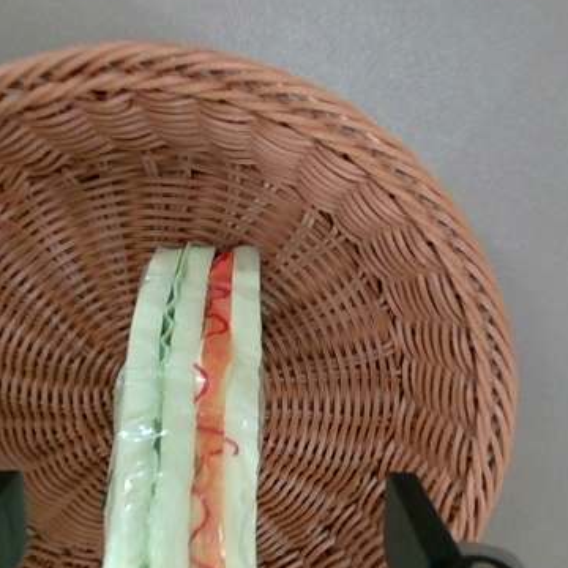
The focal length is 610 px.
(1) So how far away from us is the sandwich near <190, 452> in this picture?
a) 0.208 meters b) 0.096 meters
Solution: a
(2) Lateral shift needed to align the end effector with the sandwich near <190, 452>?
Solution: 0.010 meters left
